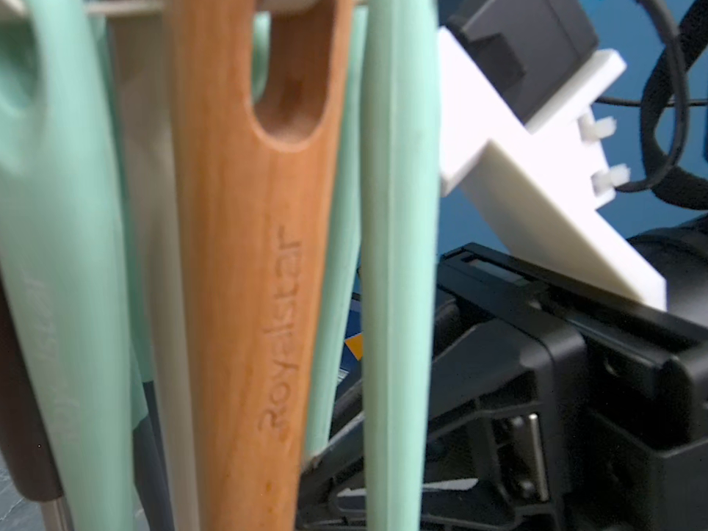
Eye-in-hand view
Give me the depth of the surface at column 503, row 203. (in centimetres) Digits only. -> 15.3
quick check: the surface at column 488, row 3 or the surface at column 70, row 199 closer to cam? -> surface at column 70, row 199
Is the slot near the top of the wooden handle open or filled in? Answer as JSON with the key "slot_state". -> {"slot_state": "open"}
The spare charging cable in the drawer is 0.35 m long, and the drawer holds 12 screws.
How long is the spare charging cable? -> 0.35 m
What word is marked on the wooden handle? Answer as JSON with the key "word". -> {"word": "Royalstar"}
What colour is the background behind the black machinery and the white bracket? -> Blue
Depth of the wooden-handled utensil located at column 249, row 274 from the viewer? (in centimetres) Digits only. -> 6.2
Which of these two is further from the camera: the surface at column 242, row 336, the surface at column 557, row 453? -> surface at column 557, row 453
